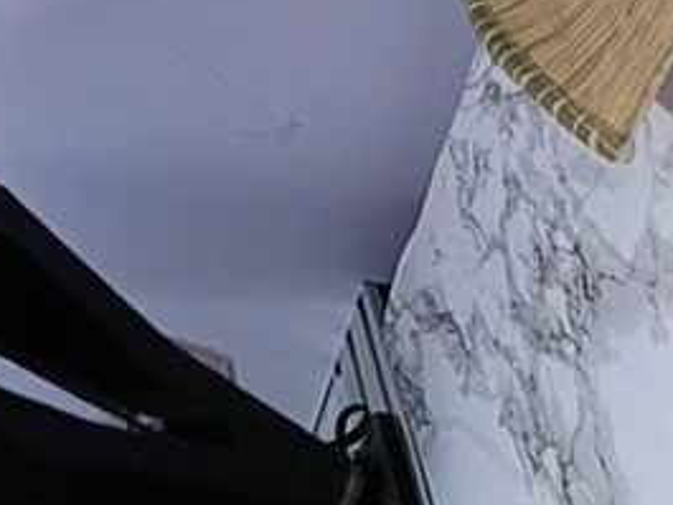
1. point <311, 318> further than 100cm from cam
no
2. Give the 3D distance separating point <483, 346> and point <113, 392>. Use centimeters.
I get 31.4cm.
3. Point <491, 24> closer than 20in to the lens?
yes
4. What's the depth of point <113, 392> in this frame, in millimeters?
Maybe 115mm.
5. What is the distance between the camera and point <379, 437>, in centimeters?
About 50.4cm.
